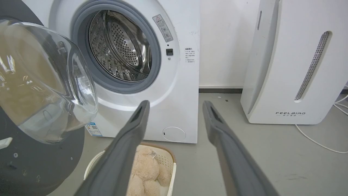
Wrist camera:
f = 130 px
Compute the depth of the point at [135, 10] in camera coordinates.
0.395 m
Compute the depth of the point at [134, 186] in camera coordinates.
0.443 m
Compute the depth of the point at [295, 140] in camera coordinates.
0.658 m
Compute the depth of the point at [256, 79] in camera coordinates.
0.658 m
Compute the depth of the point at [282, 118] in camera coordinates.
0.710 m
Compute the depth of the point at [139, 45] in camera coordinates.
0.830 m
